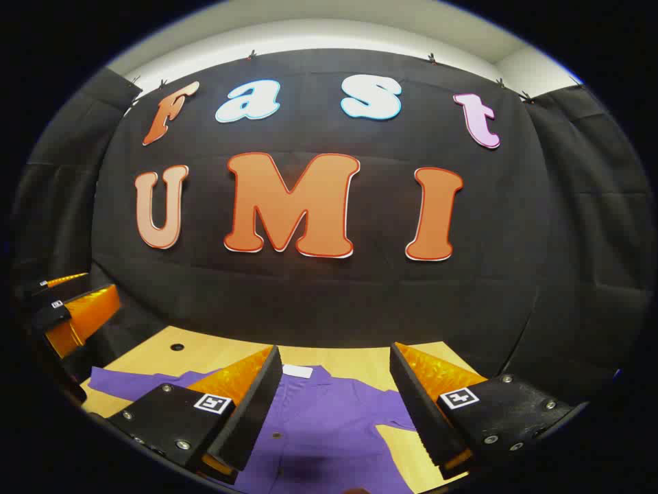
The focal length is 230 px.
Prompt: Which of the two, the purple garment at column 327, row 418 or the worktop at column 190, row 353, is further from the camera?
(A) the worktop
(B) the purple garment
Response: (A)

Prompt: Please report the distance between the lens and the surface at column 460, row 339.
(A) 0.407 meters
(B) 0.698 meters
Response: (B)

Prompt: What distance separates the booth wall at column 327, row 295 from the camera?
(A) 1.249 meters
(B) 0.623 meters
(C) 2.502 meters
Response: (B)

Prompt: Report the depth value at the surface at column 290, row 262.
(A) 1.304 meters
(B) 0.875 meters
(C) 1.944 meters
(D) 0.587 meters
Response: (D)

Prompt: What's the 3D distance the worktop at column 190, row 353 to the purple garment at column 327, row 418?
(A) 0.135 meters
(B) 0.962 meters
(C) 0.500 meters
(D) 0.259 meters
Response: (C)

